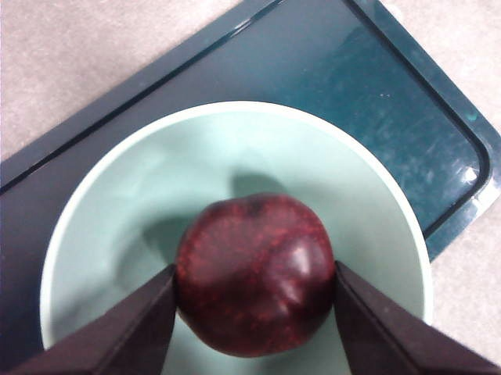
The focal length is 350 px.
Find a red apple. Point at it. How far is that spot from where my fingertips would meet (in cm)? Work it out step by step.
Where the fingertips would meet: at (259, 273), depth ≈ 12.3 cm
Red apple: at (254, 276), depth ≈ 9.7 cm
Ahead = object depth - fingertip depth = 9.7 - 12.3 = -2.6 cm
Right of the fingertips ≈ -0.1 cm
Down from the fingertips ≈ -0.5 cm
Straight-line distance = sqrt(ahead^2 + right^2 + down^2) = sqrt((-2.6)^2 + (-0.1)^2 + (-0.5)^2) = 2.6 cm
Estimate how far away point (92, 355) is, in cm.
7.2
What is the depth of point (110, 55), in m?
0.18
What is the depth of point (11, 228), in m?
0.16
